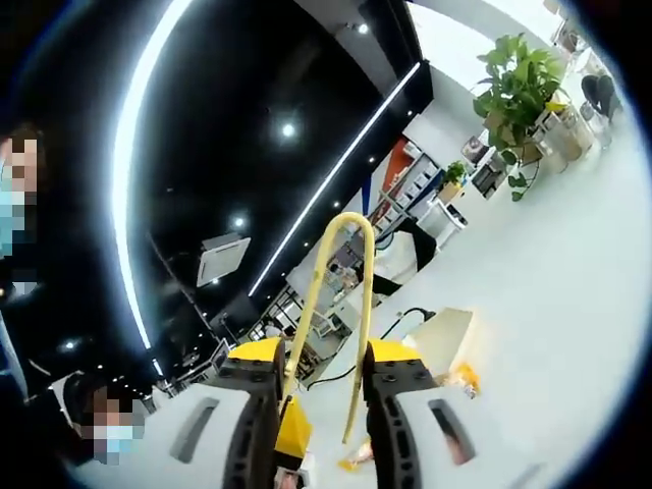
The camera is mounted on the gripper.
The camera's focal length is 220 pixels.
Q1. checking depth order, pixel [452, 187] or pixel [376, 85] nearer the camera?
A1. pixel [452, 187]

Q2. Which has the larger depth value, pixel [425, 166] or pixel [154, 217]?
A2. pixel [425, 166]

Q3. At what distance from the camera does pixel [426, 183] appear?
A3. 422 centimetres

